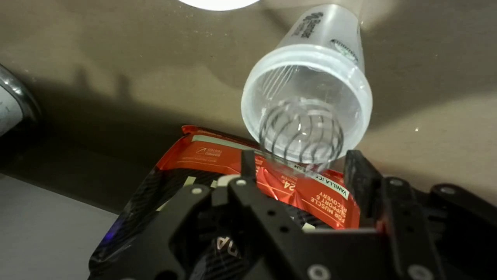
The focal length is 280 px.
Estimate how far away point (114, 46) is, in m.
0.394
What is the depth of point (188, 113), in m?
0.435
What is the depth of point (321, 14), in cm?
24.3
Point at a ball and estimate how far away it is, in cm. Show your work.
Position in the image: (298, 134)
Endpoints: (263, 113), (342, 147)
Size in pixels = √((342 − 263)² + (147 − 113)²) = 86 px
Physical size ≈ 6.7 cm
Distance from the camera = focal length × physical size ÷ size in pixels = 280 × 6.7 ÷ 86 = 21.8 cm
